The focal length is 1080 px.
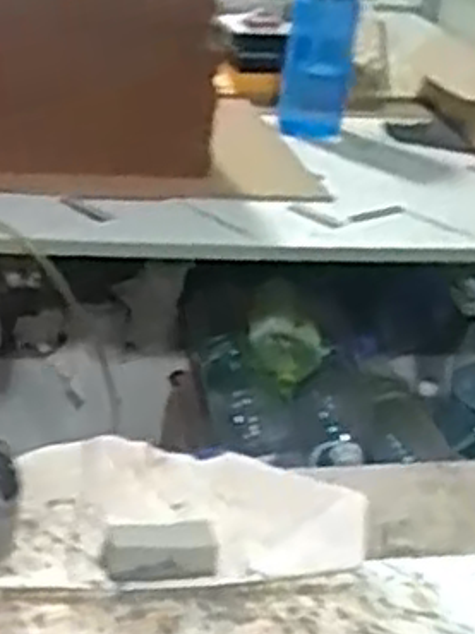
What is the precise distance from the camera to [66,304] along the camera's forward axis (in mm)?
1717

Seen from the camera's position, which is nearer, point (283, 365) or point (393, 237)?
point (393, 237)

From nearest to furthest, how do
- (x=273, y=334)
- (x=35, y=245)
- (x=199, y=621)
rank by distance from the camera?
(x=199, y=621) < (x=35, y=245) < (x=273, y=334)

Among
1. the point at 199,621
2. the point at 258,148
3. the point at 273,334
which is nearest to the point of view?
the point at 199,621

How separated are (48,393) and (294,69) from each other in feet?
2.228

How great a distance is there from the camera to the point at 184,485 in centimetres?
79.9

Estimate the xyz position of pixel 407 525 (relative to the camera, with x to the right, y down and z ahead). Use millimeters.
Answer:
(126, 155, 814)

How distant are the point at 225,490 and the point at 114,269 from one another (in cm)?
93.8

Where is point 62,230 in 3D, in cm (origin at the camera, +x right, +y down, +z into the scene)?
(-21.6, -10.7, 132.2)

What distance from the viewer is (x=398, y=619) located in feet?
2.315

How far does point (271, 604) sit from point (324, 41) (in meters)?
1.226

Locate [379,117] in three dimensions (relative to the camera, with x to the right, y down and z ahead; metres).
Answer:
(0.245, -0.346, 1.894)

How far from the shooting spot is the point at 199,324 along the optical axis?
176.4cm

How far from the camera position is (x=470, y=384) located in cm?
170.7

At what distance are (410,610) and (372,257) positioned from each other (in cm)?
79.8

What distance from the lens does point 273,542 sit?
0.744m

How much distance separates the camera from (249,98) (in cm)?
185.3

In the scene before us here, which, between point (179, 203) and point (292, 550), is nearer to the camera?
point (292, 550)

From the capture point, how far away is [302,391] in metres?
1.647

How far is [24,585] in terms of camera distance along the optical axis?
68.3 cm

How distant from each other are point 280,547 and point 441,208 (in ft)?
2.983

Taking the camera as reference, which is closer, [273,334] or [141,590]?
[141,590]

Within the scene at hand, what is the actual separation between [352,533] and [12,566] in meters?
0.229
